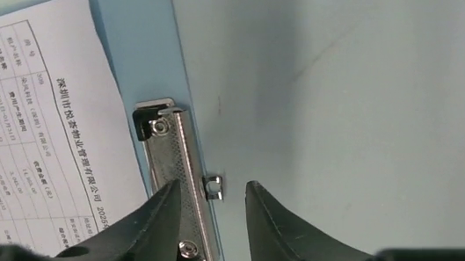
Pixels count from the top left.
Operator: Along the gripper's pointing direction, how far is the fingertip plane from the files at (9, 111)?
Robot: 6.9 centimetres more.
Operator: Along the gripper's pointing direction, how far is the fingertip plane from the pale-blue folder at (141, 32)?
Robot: 7.4 centimetres more.
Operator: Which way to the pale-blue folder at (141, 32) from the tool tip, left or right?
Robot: Left, no doubt.
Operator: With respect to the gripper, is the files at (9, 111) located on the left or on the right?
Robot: Left, as far as I can tell.
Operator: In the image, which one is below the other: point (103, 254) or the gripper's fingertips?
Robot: Point (103, 254) appears below the gripper's fingertips in the image.
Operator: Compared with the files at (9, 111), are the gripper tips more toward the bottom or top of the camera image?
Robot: The gripper tips are nearer the bottom of the camera image than the files at (9, 111).
